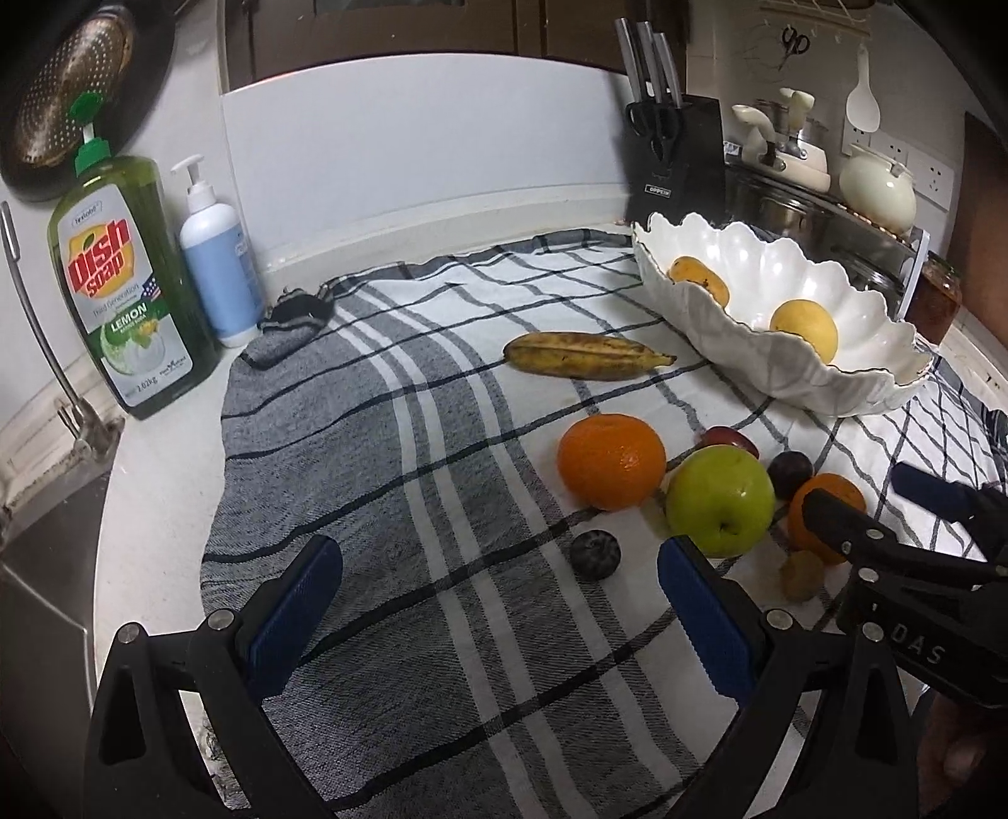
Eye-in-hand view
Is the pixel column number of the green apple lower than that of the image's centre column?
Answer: No.
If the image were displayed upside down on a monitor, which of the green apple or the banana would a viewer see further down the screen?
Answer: The banana.
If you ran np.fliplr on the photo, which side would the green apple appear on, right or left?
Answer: Left.
